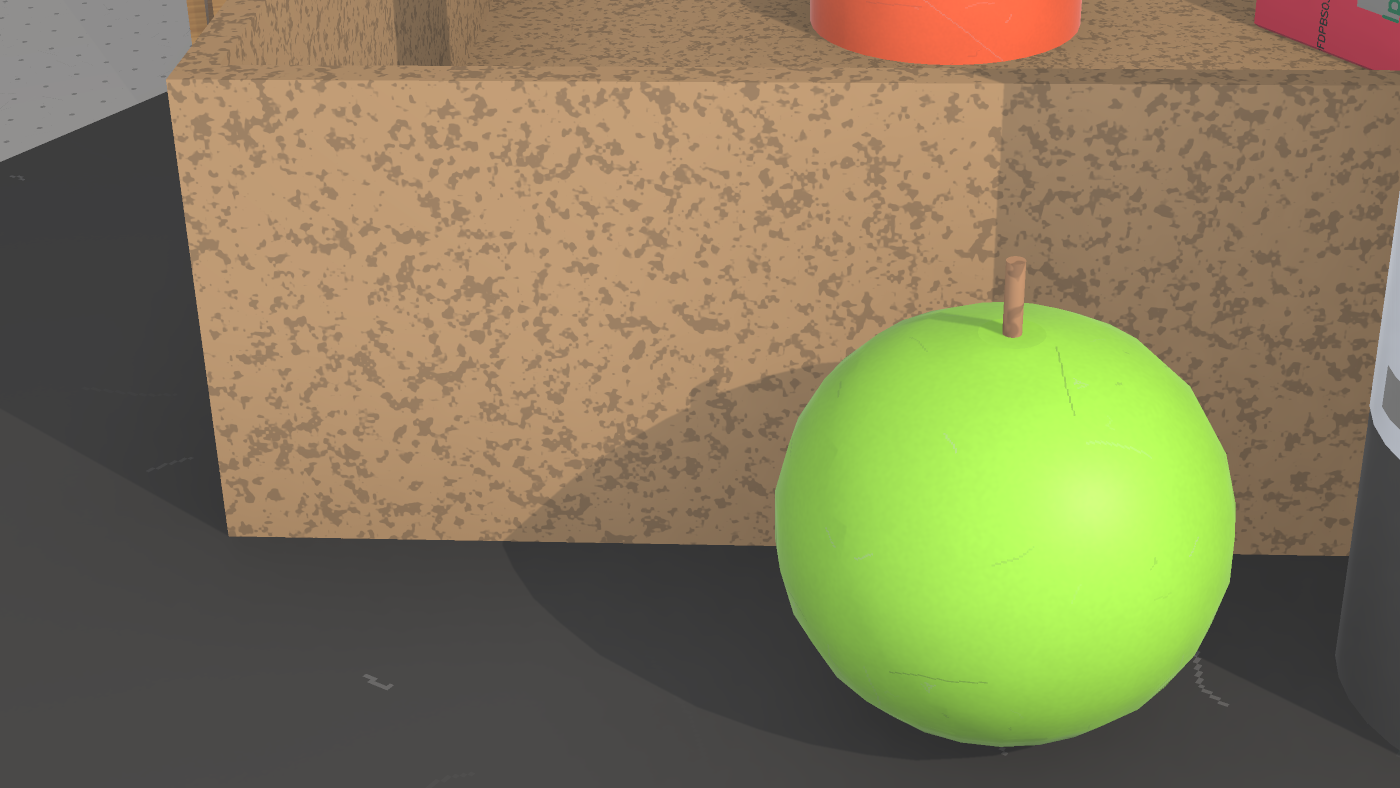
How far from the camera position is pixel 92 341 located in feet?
1.345

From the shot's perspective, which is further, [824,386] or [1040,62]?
[1040,62]

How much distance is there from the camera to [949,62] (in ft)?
1.709

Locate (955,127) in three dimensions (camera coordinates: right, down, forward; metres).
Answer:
(0.035, -0.037, 0.310)

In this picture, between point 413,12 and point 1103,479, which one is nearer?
point 1103,479

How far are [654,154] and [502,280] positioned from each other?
0.099ft

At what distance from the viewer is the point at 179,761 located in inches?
11.80

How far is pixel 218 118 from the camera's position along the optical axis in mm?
317

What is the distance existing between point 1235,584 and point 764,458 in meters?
0.072

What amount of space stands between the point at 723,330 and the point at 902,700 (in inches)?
2.72

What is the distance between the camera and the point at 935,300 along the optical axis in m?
0.323

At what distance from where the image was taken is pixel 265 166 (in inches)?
12.58

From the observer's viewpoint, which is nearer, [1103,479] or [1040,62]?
[1103,479]

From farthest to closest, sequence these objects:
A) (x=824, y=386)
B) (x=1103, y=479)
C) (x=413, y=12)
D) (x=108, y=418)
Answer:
(x=413, y=12), (x=108, y=418), (x=824, y=386), (x=1103, y=479)

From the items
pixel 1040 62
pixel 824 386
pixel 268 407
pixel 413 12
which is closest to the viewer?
pixel 824 386

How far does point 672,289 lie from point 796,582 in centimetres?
5.6

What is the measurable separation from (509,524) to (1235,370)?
11.1 centimetres

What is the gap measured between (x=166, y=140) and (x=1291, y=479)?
10.66 inches

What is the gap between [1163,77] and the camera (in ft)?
1.011

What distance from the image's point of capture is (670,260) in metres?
0.323

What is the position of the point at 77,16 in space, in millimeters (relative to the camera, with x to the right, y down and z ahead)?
(-790, -479, 2855)

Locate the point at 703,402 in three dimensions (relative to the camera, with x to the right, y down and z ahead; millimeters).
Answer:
(1, 1, 333)

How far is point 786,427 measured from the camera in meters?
0.335
